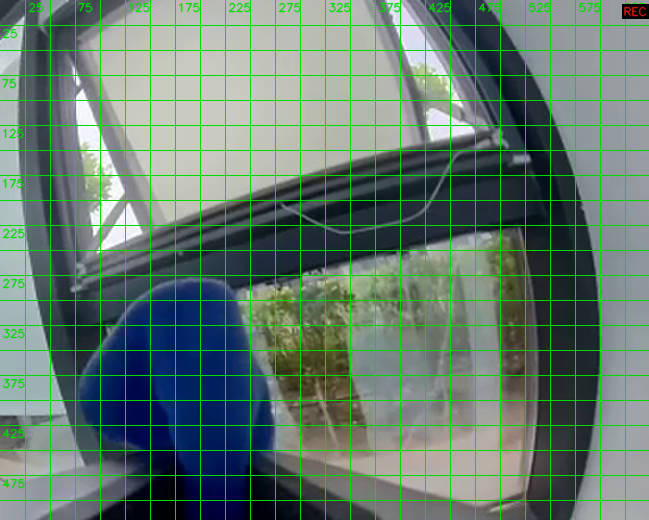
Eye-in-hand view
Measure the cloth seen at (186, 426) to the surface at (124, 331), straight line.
around 0.043 meters
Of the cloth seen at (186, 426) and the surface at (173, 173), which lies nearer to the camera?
the cloth seen at (186, 426)
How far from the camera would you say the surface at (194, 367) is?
around 0.083 meters
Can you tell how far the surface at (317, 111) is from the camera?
around 0.679 meters
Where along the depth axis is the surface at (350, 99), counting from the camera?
around 0.683 meters
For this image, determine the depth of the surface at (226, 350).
around 0.090 meters
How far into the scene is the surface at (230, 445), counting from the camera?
around 0.073 meters
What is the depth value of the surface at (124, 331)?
around 0.084 meters
